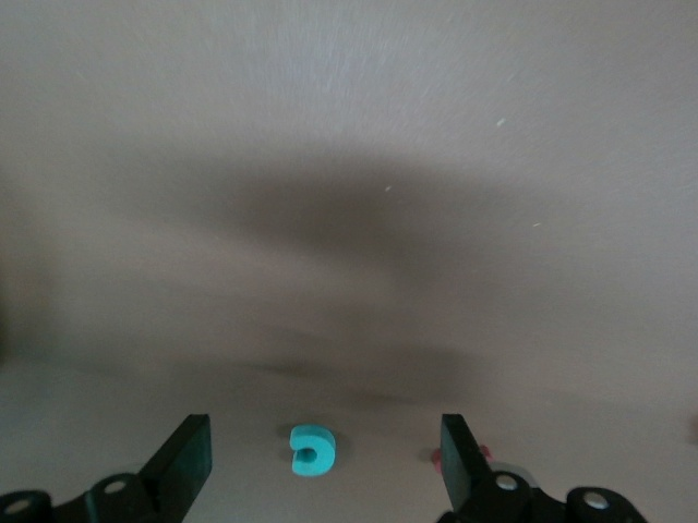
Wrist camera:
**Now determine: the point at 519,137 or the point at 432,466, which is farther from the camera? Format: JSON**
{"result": "point at 432,466"}

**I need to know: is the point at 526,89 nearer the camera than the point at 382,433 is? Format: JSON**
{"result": true}

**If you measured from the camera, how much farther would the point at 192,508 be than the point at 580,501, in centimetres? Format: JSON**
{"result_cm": 12.4}

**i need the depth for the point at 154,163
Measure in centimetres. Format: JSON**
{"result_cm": 16.7}

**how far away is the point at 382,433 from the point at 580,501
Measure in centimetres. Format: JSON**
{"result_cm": 11.9}

